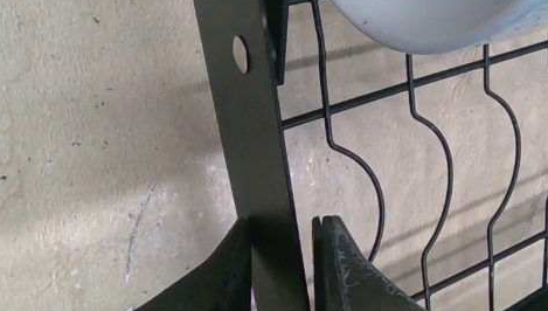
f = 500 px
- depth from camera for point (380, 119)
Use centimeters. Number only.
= 20
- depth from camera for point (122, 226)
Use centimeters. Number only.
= 17
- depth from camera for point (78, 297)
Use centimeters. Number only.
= 17
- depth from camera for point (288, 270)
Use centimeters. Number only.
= 12
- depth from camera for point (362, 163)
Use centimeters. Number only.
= 20
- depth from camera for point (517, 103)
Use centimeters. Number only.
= 23
